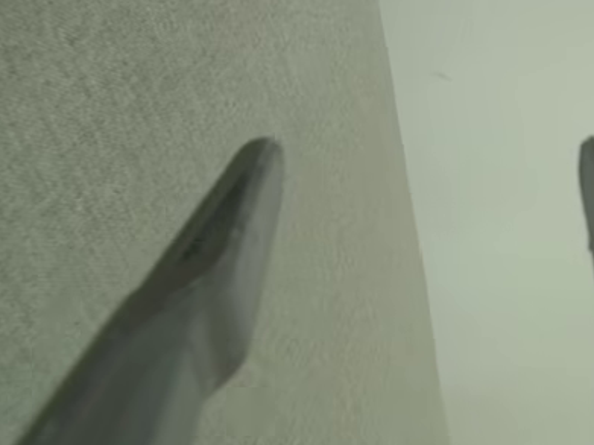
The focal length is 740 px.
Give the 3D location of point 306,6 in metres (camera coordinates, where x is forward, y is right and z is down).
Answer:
(0.298, 0.004, -0.088)

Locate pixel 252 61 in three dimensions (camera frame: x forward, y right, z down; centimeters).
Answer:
(25.3, -1.4, -5.5)

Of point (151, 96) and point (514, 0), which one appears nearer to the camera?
point (151, 96)

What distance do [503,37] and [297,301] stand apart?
42.4 centimetres

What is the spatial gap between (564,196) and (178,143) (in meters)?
0.583

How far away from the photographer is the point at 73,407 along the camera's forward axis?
2.88 inches

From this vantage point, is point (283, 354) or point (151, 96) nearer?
point (151, 96)

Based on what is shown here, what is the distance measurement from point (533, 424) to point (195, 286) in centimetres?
94.0

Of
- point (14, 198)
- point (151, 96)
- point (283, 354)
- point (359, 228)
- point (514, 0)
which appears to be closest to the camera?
point (14, 198)

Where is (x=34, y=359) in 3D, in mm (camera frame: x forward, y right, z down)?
(176, -57, 30)

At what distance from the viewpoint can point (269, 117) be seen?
0.268m

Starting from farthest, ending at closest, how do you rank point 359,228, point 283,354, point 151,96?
point 359,228 > point 283,354 > point 151,96

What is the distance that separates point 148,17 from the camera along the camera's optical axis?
0.198 m

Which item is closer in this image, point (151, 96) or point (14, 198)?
point (14, 198)

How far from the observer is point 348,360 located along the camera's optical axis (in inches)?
14.64

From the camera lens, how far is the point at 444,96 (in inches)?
27.05

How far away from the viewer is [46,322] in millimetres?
178

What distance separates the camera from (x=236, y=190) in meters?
0.098

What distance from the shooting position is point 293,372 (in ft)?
1.002

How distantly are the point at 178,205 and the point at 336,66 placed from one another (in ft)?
0.487

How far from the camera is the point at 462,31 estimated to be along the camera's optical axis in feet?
2.102

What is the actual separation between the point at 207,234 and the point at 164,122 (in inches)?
4.83
